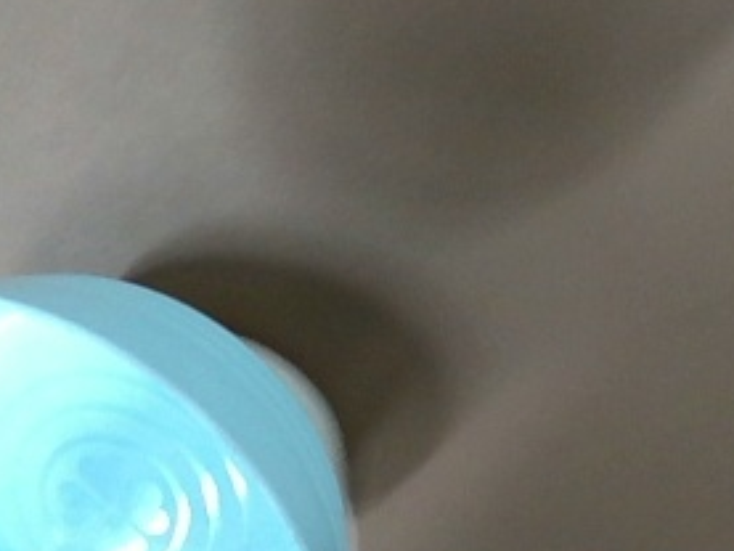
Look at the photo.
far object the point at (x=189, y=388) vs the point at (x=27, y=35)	the point at (x=27, y=35)
